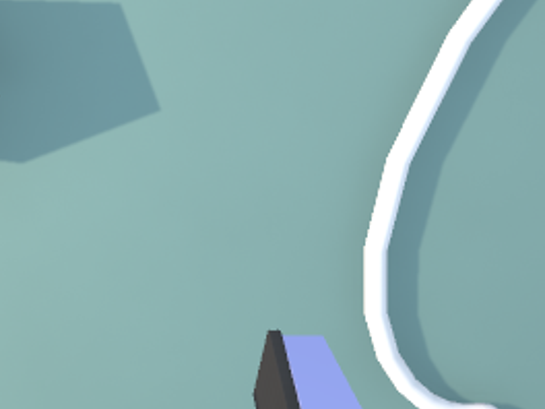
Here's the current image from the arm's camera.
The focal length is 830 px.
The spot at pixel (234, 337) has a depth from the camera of 10.3in.
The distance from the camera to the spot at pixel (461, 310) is 10.5in.
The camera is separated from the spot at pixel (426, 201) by 10.1in.
